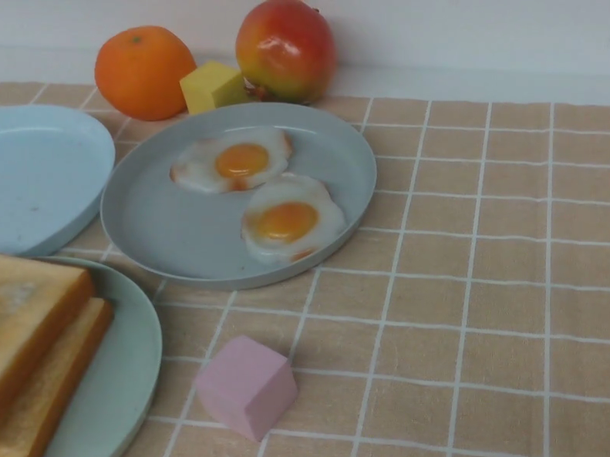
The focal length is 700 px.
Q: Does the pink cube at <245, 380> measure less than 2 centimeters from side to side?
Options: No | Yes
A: No
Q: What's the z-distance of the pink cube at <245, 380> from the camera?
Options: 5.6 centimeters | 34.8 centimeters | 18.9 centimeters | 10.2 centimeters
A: 34.8 centimeters
